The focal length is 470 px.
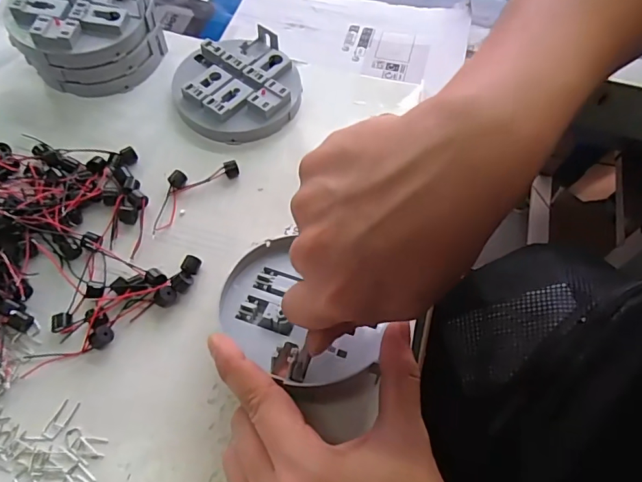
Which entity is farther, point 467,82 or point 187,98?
point 187,98

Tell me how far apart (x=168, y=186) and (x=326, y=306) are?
0.196 meters

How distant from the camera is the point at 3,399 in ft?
0.903

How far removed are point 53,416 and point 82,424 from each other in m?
0.018

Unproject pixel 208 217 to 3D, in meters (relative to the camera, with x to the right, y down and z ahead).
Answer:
(-0.082, -0.017, 0.341)

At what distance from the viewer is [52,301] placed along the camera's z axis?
0.303 metres

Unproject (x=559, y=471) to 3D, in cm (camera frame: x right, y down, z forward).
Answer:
(17.5, 16.9, 34.5)

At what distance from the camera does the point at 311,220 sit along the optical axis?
0.693ft

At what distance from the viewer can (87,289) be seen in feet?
0.989

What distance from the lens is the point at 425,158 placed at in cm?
19.3

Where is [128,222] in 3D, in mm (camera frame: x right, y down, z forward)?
(-137, -13, 334)

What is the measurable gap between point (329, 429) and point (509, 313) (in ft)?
0.687

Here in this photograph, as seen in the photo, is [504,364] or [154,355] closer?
[154,355]

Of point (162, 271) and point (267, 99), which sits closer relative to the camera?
point (162, 271)

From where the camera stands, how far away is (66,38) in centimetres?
34.8

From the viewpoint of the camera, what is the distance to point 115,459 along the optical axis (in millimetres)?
263

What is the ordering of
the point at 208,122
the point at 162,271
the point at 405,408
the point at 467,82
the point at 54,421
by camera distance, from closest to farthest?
the point at 467,82 < the point at 405,408 < the point at 54,421 < the point at 162,271 < the point at 208,122

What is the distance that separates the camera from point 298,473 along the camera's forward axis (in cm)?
20.2

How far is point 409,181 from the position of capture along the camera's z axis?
19.4cm

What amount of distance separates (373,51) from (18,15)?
28.9 centimetres

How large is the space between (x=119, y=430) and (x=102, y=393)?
0.080 feet

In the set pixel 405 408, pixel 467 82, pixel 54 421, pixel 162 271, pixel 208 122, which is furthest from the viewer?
pixel 208 122
